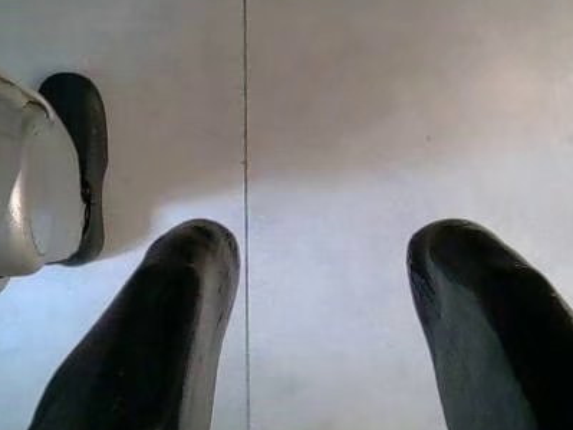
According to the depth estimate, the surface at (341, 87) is twenty-four inches from the camera.
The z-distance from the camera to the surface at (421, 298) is four inches.
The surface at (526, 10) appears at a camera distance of twenty-five inches.
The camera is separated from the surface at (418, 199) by twenty-six inches.
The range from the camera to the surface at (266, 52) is twenty-three inches.
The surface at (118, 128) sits twenty-four inches from the camera.
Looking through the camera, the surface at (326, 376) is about twenty-seven inches away.
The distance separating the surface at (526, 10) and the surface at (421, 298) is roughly twenty-five inches.
